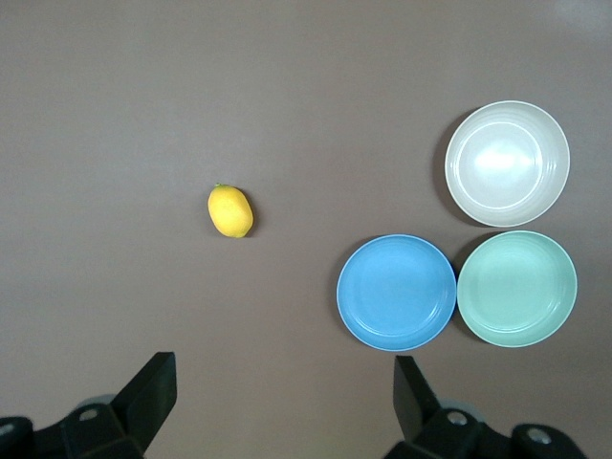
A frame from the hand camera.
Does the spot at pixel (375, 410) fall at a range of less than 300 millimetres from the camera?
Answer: no
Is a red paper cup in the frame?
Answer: no
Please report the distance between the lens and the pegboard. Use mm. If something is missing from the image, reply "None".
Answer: None
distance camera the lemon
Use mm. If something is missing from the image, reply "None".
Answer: roughly 568 millimetres
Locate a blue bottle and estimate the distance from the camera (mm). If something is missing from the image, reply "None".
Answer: None
